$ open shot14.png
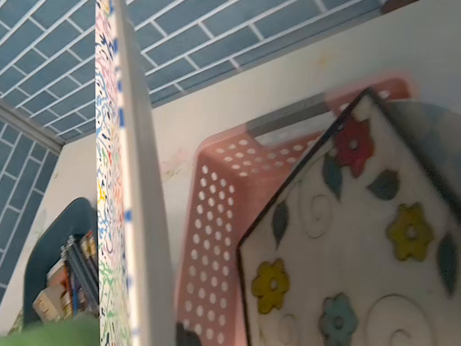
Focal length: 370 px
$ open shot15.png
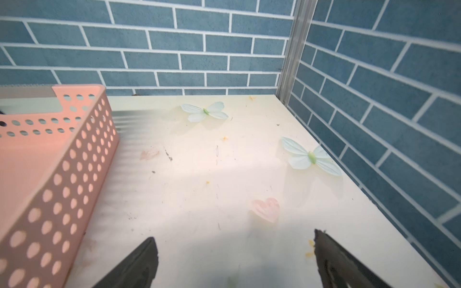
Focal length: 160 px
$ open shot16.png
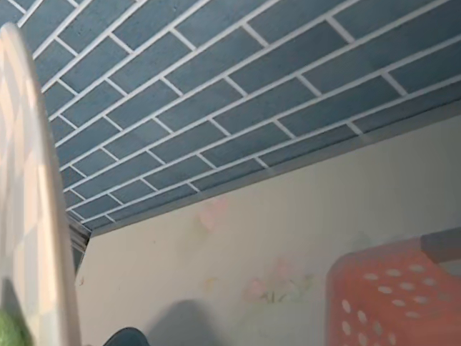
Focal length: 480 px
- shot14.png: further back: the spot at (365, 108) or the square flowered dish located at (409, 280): spot at (365, 108)
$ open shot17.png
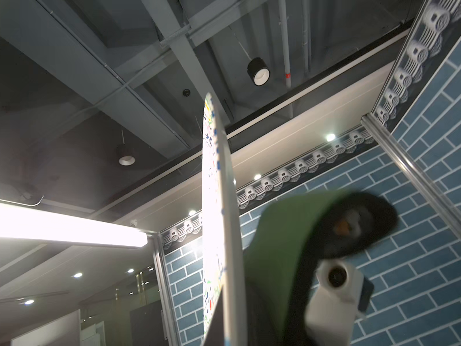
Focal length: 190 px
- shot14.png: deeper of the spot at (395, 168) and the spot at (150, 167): spot at (395, 168)
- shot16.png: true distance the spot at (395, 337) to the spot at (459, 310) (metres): 0.046
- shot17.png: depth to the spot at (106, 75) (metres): 1.595
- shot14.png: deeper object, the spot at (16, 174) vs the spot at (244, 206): spot at (16, 174)
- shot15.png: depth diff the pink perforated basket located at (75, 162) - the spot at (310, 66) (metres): -0.248
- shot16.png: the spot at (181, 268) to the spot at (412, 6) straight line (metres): 0.383
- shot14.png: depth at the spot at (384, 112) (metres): 0.287
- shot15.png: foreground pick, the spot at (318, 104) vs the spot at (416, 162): spot at (416, 162)
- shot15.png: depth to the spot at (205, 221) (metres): 0.193
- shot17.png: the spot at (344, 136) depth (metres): 0.733
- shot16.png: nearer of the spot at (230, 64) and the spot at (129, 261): spot at (230, 64)
